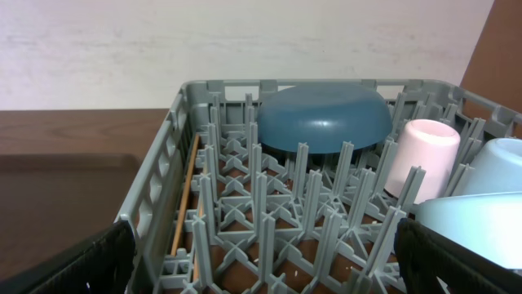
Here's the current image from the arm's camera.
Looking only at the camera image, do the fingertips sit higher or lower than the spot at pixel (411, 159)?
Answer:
lower
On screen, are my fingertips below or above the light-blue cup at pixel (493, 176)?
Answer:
below
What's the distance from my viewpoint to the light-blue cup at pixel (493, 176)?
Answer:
roughly 269 mm
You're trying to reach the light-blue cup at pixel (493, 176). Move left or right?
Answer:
right
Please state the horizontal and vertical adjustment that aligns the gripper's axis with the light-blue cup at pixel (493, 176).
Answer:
right: 240 mm, down: 69 mm
